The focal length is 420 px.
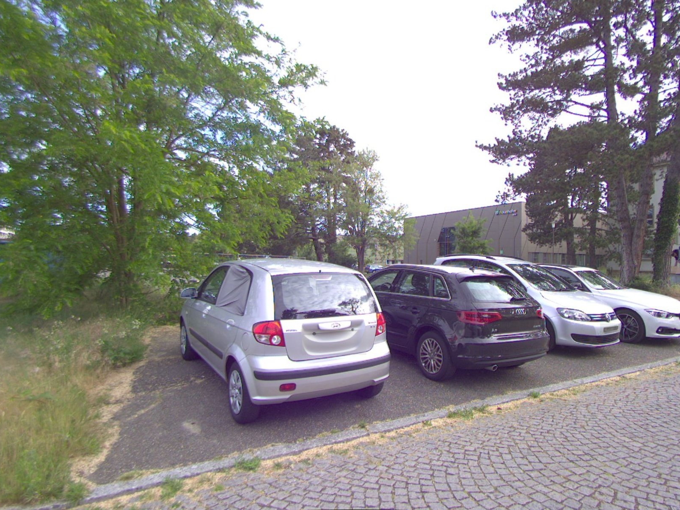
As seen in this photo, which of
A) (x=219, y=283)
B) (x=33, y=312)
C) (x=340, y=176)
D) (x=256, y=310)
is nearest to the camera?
(x=256, y=310)

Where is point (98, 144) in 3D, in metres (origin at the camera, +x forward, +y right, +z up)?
(6.65, -3.71, 1.64)

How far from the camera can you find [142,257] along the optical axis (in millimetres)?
6755

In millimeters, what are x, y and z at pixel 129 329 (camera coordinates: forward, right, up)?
(6668, -3263, -1113)

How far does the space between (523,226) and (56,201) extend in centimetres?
5036

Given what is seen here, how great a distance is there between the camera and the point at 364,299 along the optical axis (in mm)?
4403

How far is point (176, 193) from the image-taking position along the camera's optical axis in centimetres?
702

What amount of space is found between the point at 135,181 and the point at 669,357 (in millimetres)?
8878

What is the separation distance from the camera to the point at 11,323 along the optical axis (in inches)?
278

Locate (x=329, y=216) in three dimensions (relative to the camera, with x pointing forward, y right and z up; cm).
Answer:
(4702, -116, 411)

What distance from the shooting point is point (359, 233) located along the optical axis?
5052 cm

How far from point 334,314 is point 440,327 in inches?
72.0

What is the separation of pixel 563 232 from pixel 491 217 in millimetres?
20290

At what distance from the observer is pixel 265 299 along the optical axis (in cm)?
382

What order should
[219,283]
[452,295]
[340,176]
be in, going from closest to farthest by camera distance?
[219,283] < [452,295] < [340,176]

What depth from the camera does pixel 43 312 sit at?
6.71m

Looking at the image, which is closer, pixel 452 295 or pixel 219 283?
pixel 219 283

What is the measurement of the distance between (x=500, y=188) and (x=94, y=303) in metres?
23.3

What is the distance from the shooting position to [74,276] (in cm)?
768

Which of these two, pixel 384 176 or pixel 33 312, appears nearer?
pixel 33 312

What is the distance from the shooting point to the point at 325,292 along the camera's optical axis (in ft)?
17.7

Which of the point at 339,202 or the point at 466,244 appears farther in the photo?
the point at 466,244

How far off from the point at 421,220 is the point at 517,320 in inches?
2891
